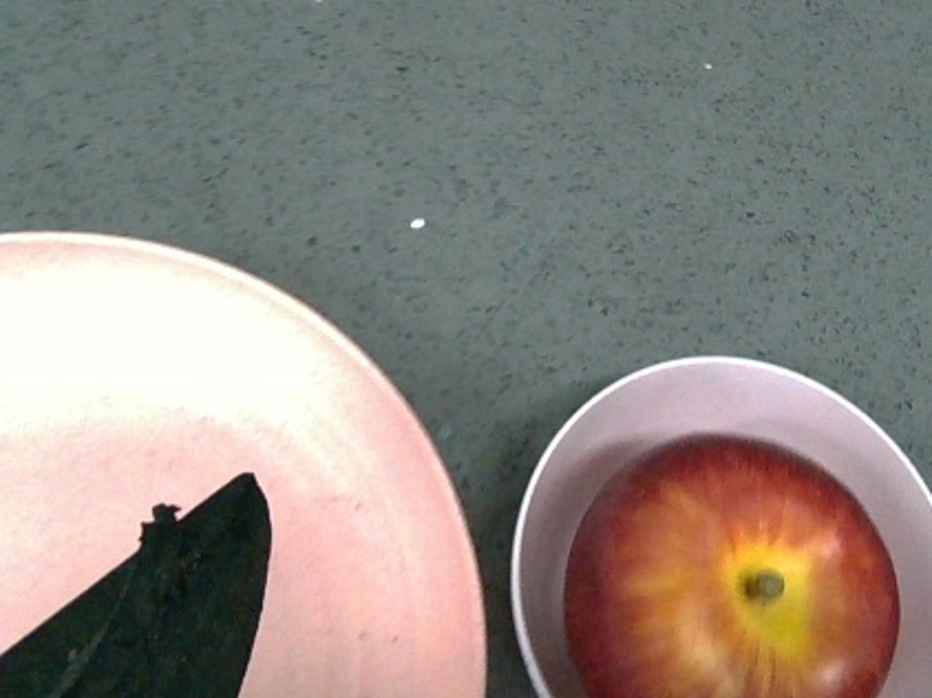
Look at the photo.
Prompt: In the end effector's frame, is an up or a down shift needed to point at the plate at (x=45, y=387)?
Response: down

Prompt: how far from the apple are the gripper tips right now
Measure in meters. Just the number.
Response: 0.104

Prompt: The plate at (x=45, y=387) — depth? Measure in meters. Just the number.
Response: 0.240

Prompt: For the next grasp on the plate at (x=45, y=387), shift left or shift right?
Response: left

